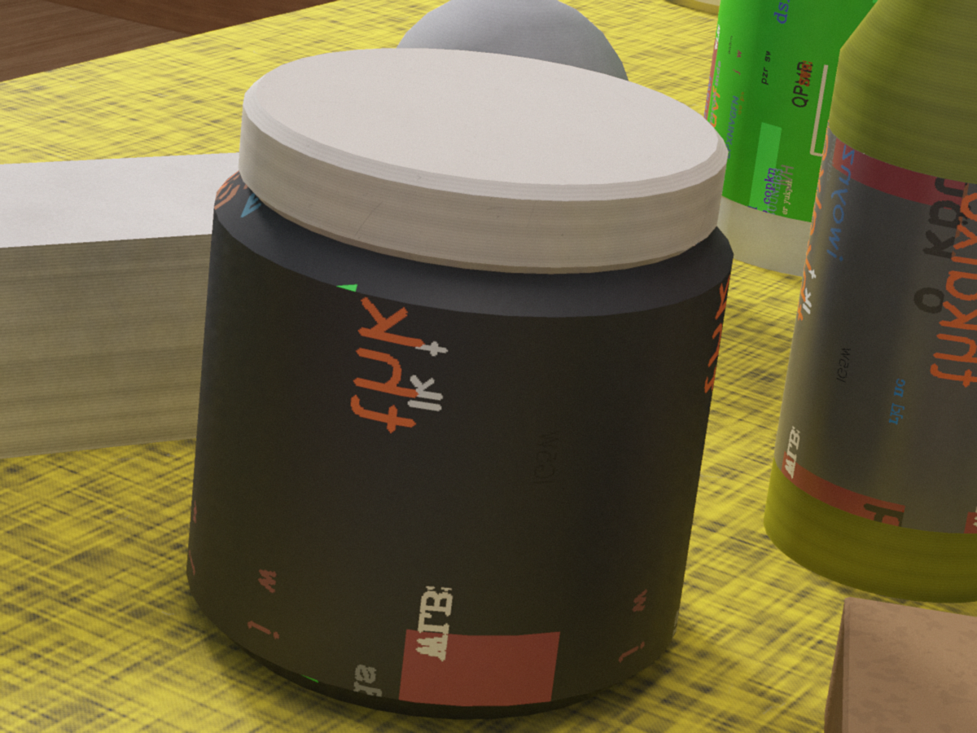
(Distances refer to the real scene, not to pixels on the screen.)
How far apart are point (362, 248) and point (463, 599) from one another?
60 mm

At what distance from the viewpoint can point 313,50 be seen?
834mm

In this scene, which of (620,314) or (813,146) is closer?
(620,314)

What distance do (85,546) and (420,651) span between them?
87mm

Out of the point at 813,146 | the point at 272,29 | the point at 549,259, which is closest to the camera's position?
the point at 549,259

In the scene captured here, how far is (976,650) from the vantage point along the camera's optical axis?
0.43 metres

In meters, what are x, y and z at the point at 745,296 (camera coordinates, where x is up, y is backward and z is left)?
(0.018, -0.656, -0.065)

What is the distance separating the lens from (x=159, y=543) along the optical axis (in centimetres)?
48.6

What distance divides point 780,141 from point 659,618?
9.64 inches

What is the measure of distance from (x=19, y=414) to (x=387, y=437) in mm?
126

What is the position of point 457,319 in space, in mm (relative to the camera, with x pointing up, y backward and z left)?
(7, -403, 5)

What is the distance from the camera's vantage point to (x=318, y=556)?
0.42m

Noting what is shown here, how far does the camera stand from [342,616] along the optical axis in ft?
1.40

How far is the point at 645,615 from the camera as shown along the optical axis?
0.44 metres

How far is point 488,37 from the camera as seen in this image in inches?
24.85

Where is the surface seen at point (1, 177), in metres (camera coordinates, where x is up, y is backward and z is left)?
(0.039, -0.536, 0.101)

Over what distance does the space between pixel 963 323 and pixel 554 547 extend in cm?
10.3

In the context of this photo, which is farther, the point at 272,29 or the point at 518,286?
the point at 272,29

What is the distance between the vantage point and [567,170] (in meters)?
0.41

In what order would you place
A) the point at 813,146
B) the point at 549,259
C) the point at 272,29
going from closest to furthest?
the point at 549,259
the point at 813,146
the point at 272,29

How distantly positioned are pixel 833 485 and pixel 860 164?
0.06m

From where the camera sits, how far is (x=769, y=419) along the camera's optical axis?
0.58m
